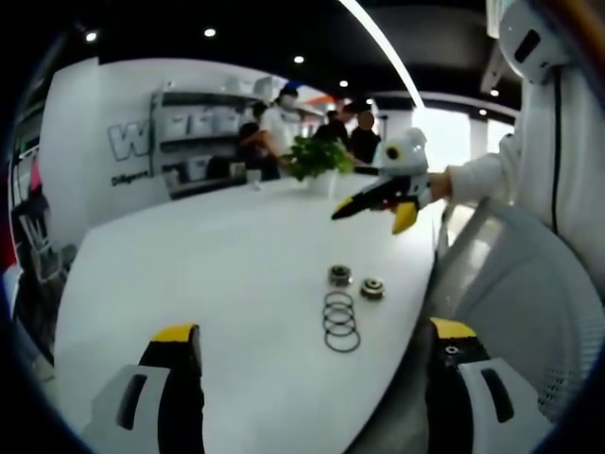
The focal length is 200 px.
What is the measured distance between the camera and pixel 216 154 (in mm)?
2416

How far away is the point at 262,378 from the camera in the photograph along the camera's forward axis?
166 millimetres

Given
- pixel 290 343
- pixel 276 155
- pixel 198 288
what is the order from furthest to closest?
pixel 276 155 > pixel 198 288 > pixel 290 343

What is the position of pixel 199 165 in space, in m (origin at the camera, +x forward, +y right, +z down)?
(2.075, -1.312, -0.801)

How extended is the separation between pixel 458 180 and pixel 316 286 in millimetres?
328

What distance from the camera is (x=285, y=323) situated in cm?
24.8

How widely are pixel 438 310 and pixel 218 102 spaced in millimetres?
2909

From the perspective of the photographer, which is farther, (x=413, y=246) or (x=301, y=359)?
(x=413, y=246)

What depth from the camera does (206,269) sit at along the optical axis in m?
0.361

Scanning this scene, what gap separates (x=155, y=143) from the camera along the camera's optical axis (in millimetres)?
1444

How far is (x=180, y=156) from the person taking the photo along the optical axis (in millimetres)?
2032

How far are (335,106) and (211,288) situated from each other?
180.44 inches

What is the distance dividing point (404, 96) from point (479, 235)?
504.4cm

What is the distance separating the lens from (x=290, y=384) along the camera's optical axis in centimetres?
16.3

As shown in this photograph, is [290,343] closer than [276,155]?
Yes

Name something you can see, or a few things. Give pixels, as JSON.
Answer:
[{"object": "white wall", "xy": [94, 104]}]

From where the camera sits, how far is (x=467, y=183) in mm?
285

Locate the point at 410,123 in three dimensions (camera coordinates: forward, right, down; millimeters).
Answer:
(4138, 2621, -2804)
